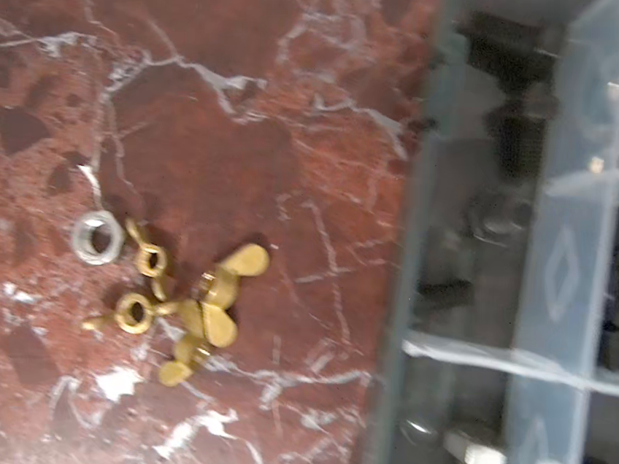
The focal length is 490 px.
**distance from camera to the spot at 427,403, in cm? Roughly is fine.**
24 cm

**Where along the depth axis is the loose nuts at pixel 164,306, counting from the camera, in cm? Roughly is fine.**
22 cm

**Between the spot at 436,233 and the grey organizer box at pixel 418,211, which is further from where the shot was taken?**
the spot at 436,233

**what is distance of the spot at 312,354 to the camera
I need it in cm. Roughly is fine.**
24 cm

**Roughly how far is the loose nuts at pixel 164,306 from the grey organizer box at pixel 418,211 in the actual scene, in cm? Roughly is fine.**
12 cm

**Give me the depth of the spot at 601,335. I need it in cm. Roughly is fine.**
24 cm

